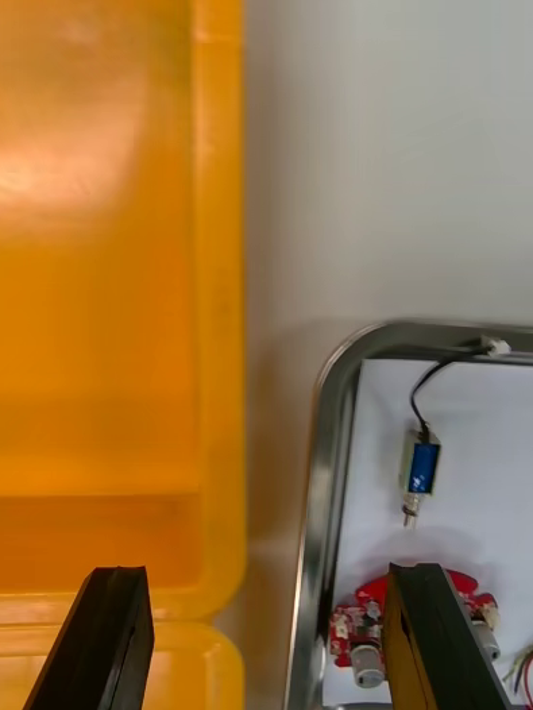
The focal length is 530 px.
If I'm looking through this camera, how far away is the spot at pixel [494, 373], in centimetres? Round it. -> That's 27 centimetres.
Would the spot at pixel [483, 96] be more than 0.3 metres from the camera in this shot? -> no
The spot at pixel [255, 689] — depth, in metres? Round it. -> Approximately 0.31 metres.
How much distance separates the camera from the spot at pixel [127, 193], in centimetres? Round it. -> The depth is 23 centimetres.
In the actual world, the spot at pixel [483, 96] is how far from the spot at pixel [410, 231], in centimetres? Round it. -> About 7 centimetres apart.
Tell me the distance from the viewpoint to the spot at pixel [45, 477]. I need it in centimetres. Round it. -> That's 27 centimetres.
